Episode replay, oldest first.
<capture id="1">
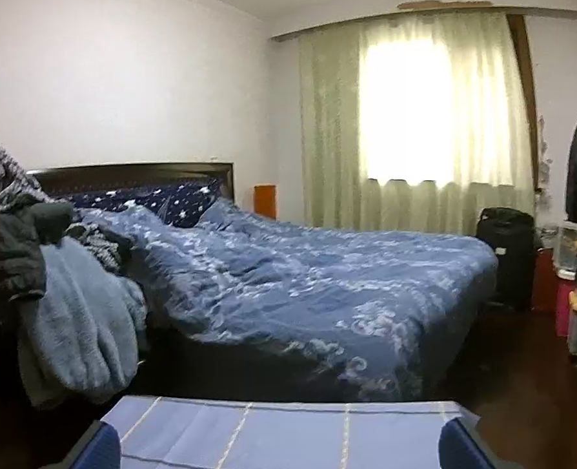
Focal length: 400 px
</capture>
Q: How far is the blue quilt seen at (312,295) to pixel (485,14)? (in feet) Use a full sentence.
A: The distance from the blue quilt seen at (312,295) to pixel (485,14) is 10.1 feet.
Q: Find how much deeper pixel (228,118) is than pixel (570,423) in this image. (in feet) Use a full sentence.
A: The camera's distance to pixel (228,118) is greater than its distance to pixel (570,423) by 7.0 feet.
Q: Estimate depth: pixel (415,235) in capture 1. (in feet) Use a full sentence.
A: The distance between the lens and pixel (415,235) in capture 1 is 7.2 feet.
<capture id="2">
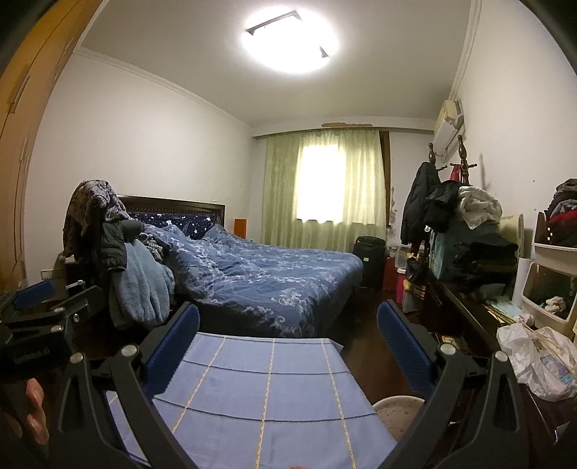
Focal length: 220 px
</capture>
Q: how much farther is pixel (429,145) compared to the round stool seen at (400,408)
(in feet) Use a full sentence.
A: How much farther pixel (429,145) is than the round stool seen at (400,408) from the camera: 4.1 feet.
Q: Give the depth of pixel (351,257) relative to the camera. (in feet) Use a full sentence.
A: Looking through the camera, pixel (351,257) is about 6.6 feet away.
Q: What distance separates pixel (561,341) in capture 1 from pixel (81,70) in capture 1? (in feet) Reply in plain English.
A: Straight-line distance, pixel (561,341) in capture 1 to pixel (81,70) in capture 1: 11.4 feet.
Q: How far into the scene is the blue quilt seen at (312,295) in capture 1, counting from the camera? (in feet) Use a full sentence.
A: From the look of it, the blue quilt seen at (312,295) in capture 1 is 3.1 feet from the camera.
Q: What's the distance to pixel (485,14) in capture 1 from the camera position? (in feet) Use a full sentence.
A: From where the picture was taken, pixel (485,14) in capture 1 is about 8.7 feet away.
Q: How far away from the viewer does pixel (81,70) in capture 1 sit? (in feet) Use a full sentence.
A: The distance between the camera and pixel (81,70) in capture 1 comes out to 7.0 feet.
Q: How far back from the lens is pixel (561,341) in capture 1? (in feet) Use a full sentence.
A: Seen from the camera, pixel (561,341) in capture 1 lies at a depth of 6.6 feet.
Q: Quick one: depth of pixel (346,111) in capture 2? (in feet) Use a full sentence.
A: Pixel (346,111) in capture 2 has a depth from the camera of 9.3 feet.
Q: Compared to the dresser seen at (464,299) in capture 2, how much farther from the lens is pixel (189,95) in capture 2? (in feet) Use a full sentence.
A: Behind the dresser seen at (464,299) in capture 2, at a greater camera distance, sits pixel (189,95) in capture 2, by 5.3 feet.
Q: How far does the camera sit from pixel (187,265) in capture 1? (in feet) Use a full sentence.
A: Looking through the camera, pixel (187,265) in capture 1 is about 3.3 feet away.
